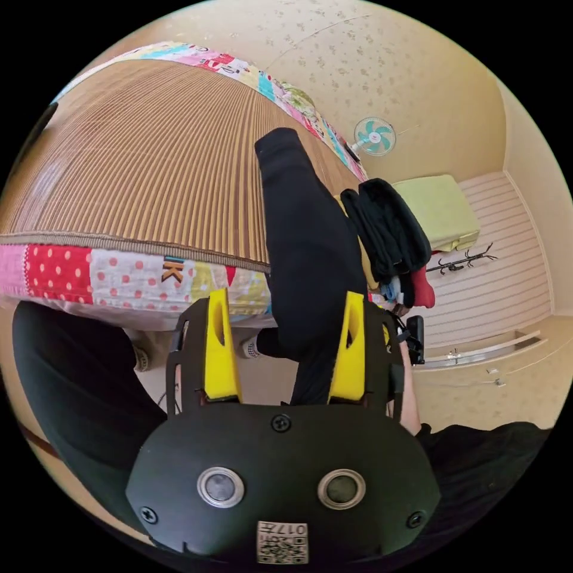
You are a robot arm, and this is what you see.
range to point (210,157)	7.8 in
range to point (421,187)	60.4 in
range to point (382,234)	16.7 in
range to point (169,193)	5.8 in
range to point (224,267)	7.2 in
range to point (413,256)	15.7 in
